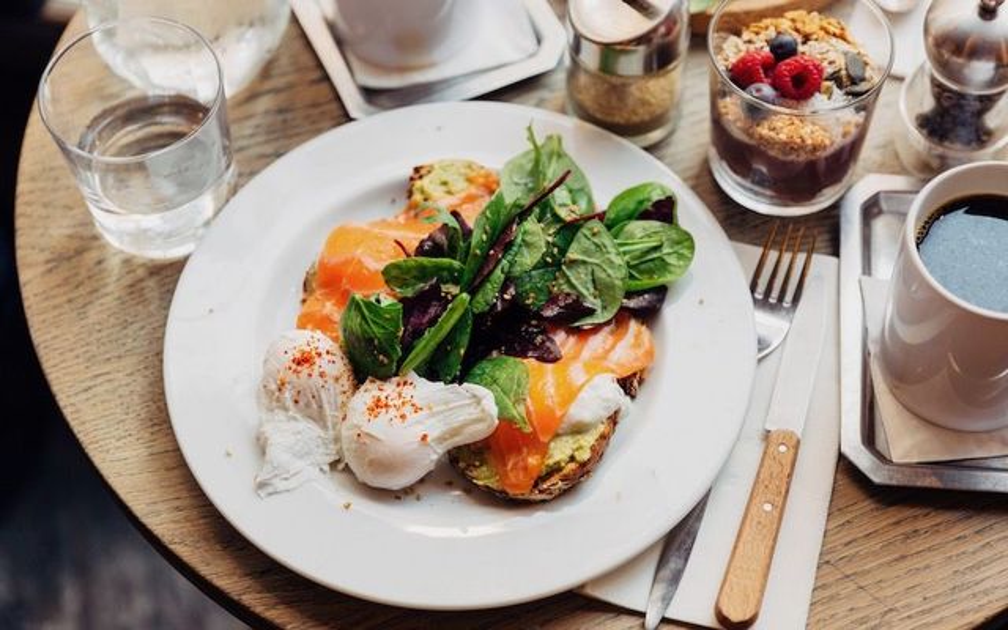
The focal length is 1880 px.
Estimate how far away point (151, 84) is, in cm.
92.4
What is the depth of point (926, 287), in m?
0.758
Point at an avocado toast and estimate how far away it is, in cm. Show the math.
Position in the image: (509, 304)
Opposite edges: (323, 254), (654, 348)
Size in pixels = √((654 - 323)² + (348 - 254)²) = 344 px
Real size ≈ 14.8 cm
Distance = focal length × real size / size in pixels = 1880 × 14.8 / 344 = 80.9 cm
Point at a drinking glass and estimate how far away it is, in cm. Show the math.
Position in the image: (142, 131)
Opposite edges: (114, 21), (177, 257)
Size in pixels = √((177 - 114)² + (257 - 21)²) = 244 px
Real size ≈ 11.7 cm
Distance = focal length × real size / size in pixels = 1880 × 11.7 / 244 = 90.1 cm
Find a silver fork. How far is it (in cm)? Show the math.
Position in the image: (778, 300)
Opposite edges: (761, 358), (791, 226)
Size in pixels = √((791 - 761)² + (358 - 226)²) = 135 px
Real size ≈ 6.1 cm
Distance = focal length × real size / size in pixels = 1880 × 6.1 / 135 = 84.9 cm
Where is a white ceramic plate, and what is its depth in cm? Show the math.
Position in the image: (443, 514)
Opposite edges: (169, 315), (731, 443)
Size in pixels = √((731 - 169)² + (443 - 315)²) = 576 px
Real size ≈ 24.7 cm
Distance = focal length × real size / size in pixels = 1880 × 24.7 / 576 = 80.6 cm
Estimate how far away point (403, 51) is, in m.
0.937
